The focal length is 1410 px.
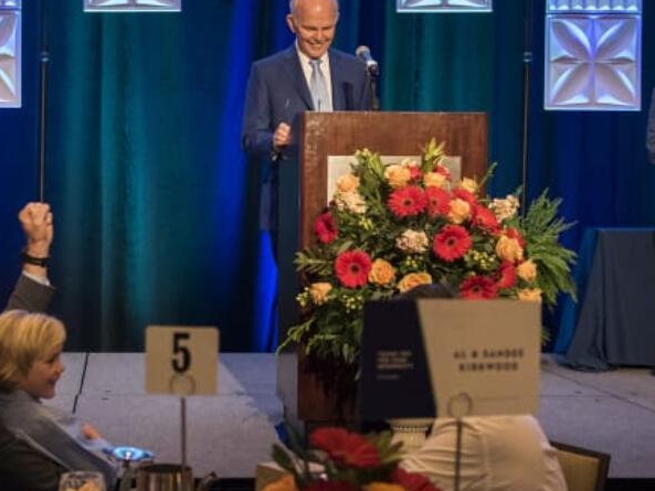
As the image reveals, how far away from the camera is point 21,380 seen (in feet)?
9.92

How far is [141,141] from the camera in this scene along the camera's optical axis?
7911 millimetres

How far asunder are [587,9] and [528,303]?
266 inches

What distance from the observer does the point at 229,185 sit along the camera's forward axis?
7968 mm

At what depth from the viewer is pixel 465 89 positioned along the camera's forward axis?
808 cm

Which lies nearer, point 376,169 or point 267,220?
point 376,169

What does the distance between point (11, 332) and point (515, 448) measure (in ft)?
3.75

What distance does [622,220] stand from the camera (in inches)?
323

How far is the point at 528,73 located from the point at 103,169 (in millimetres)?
2466

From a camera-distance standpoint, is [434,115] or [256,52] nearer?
[434,115]

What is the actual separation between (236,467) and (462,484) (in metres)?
1.88

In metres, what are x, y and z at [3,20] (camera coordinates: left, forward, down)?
(1.83, 7.88, -1.28)

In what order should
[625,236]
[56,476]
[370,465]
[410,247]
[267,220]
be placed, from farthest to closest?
[625,236] > [267,220] > [410,247] > [56,476] > [370,465]

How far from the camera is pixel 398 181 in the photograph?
13.9 feet

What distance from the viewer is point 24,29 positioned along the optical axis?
7.87m

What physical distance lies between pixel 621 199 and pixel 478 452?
5.87 m

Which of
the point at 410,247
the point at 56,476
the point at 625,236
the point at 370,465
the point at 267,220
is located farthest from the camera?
the point at 625,236

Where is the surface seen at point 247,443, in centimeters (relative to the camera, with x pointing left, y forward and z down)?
(27, 476, 67)

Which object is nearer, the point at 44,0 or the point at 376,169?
the point at 376,169

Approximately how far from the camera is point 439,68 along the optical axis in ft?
26.5

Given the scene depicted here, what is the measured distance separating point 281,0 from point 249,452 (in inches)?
155

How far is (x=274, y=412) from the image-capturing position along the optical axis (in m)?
5.49

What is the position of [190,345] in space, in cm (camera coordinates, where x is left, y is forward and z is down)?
(20, 201, 14)
